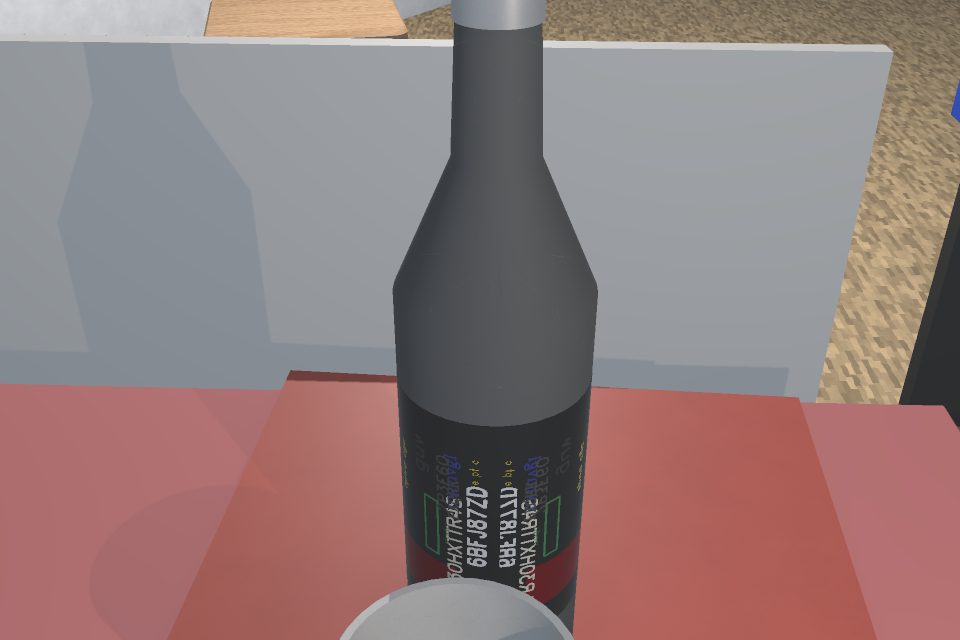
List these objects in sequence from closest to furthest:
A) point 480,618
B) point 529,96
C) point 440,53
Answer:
1. point 529,96
2. point 480,618
3. point 440,53

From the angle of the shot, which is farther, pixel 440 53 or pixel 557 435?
pixel 440 53

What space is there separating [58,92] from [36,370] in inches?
11.15

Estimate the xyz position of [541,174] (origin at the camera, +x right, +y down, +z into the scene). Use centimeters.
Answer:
(2.1, -4.9, 32.9)

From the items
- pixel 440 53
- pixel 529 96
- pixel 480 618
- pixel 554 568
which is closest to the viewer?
pixel 529 96

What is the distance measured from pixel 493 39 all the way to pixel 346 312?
595mm

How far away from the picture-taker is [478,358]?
13.09 inches

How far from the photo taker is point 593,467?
559mm

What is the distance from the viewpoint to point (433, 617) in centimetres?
34.5

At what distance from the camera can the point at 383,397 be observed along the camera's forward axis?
618 mm

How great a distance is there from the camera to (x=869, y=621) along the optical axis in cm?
46.3

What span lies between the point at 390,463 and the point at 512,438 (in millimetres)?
225

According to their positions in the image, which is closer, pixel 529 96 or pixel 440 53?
pixel 529 96

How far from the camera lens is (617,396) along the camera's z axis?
0.619m

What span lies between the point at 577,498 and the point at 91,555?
0.268 meters

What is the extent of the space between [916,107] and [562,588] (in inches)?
122.14

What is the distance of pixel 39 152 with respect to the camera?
806 millimetres

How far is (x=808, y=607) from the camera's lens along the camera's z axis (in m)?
0.470

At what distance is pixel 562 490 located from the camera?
14.80 inches

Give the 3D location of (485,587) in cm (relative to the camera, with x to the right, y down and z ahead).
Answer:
(0.2, 9.3, 33.9)

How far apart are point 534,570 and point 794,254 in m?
0.528

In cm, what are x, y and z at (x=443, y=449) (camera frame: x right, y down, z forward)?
(-1.3, 4.8, 35.9)
